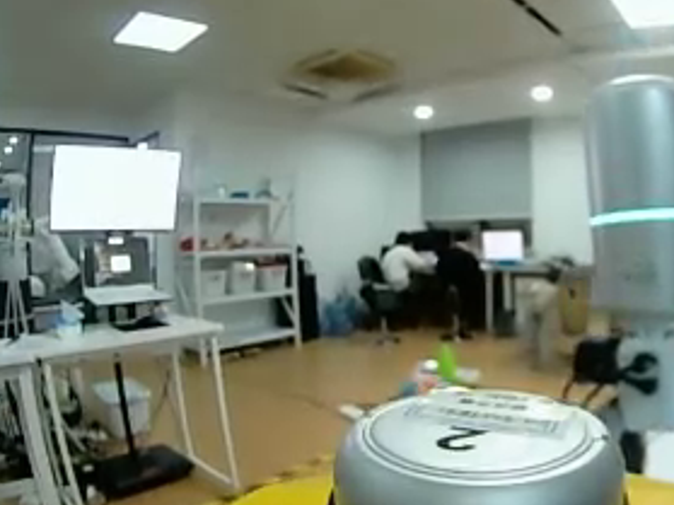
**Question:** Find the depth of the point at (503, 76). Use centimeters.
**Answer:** 416.1 cm.

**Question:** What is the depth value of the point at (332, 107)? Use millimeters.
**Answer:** 5466 mm.

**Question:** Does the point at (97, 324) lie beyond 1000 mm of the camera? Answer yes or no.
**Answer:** Yes.

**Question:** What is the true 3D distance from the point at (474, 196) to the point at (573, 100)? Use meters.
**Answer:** 1.558 m.

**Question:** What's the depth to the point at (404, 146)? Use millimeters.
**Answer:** 6238 mm.

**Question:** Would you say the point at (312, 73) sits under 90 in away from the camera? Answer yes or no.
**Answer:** No.

